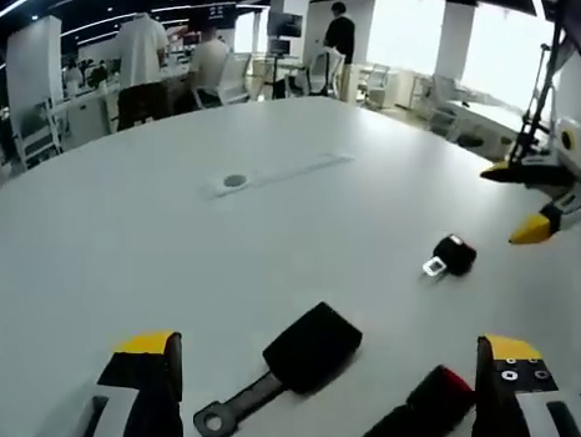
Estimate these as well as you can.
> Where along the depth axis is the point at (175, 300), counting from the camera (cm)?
25.2 cm
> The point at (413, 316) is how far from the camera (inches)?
9.4 in
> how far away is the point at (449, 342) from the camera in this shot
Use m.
0.208 m
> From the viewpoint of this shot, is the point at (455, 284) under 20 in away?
Yes
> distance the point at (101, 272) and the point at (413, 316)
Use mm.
370 mm
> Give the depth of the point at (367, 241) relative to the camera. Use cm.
33.4 cm
